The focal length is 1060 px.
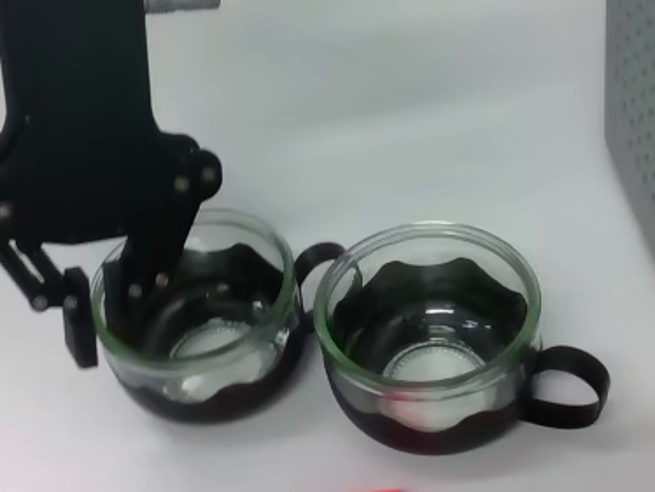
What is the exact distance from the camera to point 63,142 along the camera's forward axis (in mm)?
301

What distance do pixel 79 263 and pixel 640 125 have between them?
23.8 centimetres

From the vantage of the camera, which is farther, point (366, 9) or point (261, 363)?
point (366, 9)

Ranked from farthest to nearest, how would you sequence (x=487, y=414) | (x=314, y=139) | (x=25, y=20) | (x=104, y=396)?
(x=314, y=139) → (x=104, y=396) → (x=487, y=414) → (x=25, y=20)

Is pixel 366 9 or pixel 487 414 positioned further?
pixel 366 9

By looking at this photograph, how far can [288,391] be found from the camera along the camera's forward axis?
1.286 ft

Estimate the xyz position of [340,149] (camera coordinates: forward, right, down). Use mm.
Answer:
(480, 6, -44)

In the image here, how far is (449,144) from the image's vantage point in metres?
0.47

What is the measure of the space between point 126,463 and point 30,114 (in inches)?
5.69

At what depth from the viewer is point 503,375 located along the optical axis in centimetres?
34.2

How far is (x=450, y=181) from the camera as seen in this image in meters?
0.45

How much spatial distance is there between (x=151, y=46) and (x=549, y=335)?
0.923 ft

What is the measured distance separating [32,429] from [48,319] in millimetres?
54

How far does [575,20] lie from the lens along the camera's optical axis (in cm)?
51.8

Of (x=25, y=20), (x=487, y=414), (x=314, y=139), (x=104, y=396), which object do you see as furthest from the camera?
(x=314, y=139)

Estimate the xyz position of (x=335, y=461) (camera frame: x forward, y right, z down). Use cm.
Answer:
(36.9, 0.3, 7.4)

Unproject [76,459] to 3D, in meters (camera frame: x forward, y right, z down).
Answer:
(0.386, -0.091, 0.077)

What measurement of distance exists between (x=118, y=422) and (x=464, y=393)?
134 millimetres

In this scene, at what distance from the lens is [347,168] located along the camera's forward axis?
47.0 centimetres

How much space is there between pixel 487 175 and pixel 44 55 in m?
0.22

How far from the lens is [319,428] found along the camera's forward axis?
37.9 centimetres

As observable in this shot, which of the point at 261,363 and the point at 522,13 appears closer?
the point at 261,363

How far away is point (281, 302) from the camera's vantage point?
37.2 centimetres
